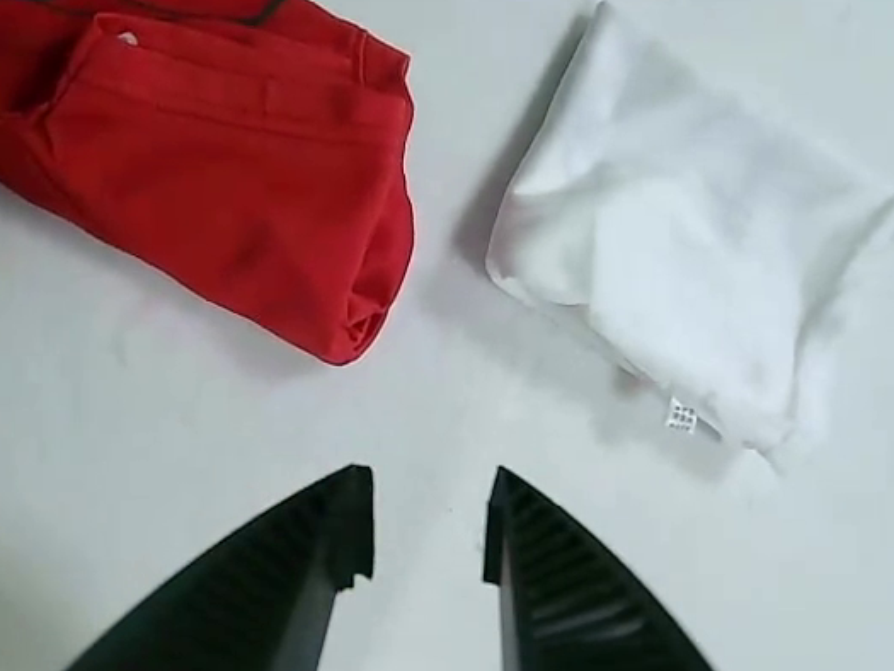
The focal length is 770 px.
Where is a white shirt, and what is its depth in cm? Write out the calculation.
Pixel: (695, 232)
Opposite edges: (535, 138), (829, 327)
Span in the image = sqrt((829 - 535)**2 + (327 - 138)**2) = 350 px
Actual span ~ 15.5 cm
Distance from the camera = focal length * actual span / span in the image = 770 * 15.5 / 350 = 34.1 cm
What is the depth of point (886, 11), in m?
0.381
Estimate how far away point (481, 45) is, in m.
0.316
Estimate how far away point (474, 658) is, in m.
0.301
